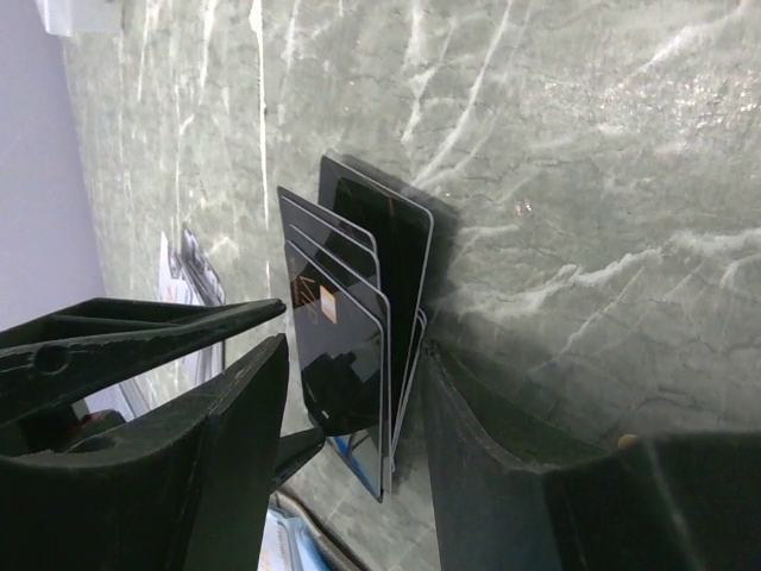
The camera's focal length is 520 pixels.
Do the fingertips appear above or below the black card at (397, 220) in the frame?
below

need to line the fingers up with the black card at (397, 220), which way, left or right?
right

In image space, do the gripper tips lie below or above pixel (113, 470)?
above

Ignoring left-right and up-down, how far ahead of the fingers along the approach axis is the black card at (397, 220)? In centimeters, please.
2.3 centimeters

